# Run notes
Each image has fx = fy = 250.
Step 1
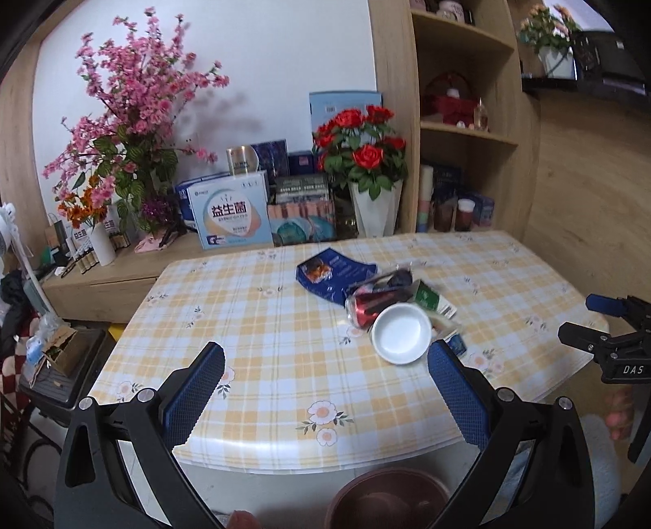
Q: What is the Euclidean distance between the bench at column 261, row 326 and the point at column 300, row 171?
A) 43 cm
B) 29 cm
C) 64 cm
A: C) 64 cm
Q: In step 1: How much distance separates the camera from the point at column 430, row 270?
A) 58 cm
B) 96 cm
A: A) 58 cm
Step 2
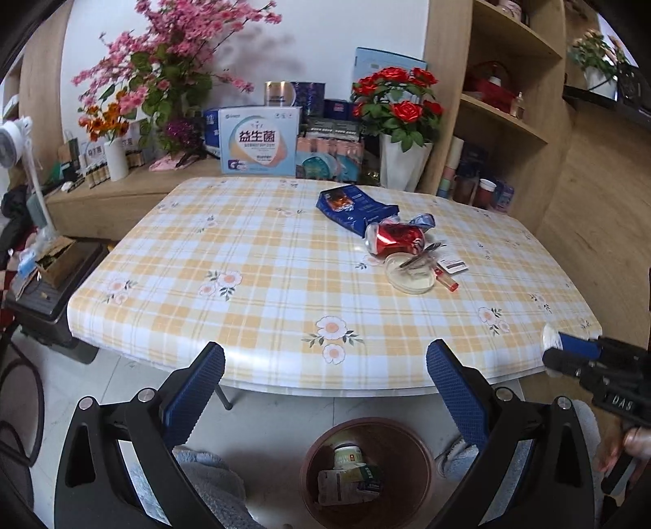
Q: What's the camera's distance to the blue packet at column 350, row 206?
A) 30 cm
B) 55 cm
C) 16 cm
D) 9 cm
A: B) 55 cm
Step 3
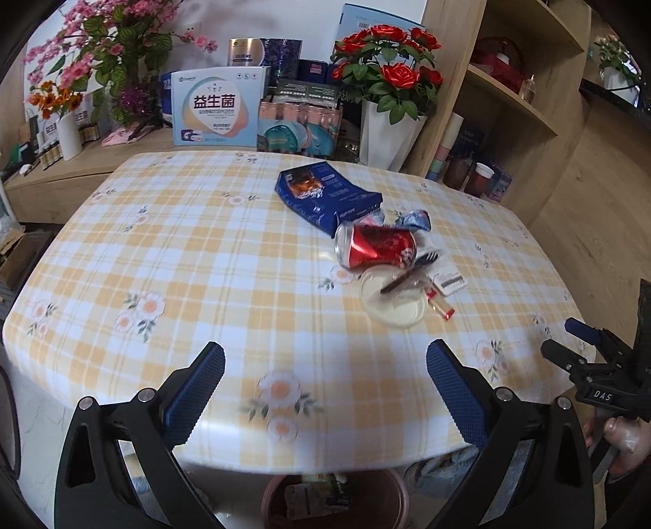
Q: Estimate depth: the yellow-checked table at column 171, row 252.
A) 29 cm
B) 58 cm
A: A) 29 cm
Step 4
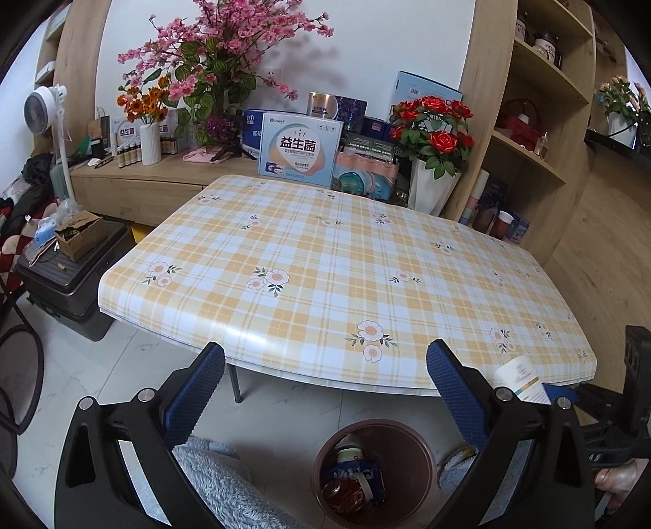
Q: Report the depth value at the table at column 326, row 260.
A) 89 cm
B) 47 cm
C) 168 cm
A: B) 47 cm
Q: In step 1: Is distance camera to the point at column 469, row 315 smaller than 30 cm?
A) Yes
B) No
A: B) No
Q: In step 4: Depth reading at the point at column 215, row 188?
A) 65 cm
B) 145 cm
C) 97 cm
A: A) 65 cm
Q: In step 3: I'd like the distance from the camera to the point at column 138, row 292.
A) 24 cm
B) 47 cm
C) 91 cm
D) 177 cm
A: A) 24 cm
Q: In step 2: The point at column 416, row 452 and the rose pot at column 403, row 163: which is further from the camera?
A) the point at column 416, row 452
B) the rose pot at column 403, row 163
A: B) the rose pot at column 403, row 163
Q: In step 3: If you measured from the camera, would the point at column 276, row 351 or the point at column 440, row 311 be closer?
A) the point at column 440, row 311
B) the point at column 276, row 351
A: B) the point at column 276, row 351
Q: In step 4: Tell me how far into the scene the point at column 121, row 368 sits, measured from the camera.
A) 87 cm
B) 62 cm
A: B) 62 cm
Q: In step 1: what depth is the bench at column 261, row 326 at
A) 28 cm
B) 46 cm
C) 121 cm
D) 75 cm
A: B) 46 cm
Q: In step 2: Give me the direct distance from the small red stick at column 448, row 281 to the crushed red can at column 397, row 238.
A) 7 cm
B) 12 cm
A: B) 12 cm
